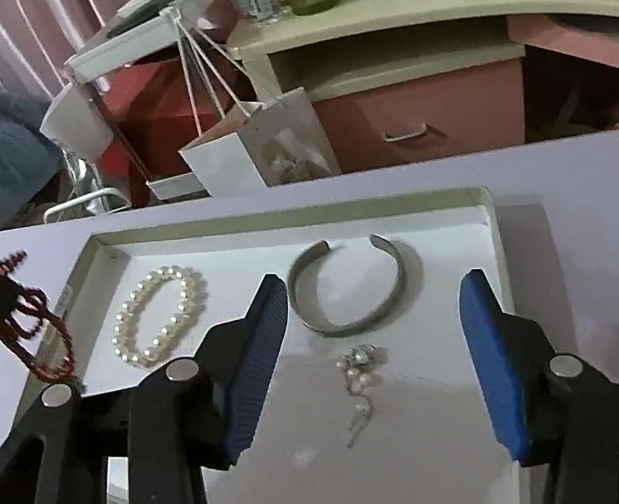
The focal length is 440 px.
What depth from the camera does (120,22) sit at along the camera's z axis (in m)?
0.614

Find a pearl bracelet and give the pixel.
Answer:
(158, 316)

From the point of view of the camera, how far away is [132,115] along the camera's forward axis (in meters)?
0.640

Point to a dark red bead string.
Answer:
(42, 337)

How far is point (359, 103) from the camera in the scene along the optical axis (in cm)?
60.7

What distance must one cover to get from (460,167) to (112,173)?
0.657 meters

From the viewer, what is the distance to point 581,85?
707 millimetres

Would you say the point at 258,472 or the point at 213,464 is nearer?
the point at 213,464

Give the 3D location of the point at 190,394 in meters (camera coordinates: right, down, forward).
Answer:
(-0.023, 0.028, 0.080)

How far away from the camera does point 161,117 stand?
62.7 cm

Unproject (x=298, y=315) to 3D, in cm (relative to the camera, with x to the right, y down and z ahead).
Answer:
(-0.7, 3.6, 24.8)

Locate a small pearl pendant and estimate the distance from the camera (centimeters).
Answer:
(363,362), 21.8 centimeters

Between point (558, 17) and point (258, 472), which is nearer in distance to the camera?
point (258, 472)

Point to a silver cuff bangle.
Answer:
(354, 291)

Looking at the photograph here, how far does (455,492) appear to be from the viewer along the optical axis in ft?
0.542

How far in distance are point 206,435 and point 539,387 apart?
62 millimetres

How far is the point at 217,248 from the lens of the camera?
0.301 metres

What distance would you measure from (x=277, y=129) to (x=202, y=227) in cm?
33.1

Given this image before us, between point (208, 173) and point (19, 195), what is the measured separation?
0.653 m

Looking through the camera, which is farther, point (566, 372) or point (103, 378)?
point (103, 378)

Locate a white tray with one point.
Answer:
(297, 219)

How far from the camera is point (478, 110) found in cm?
60.1
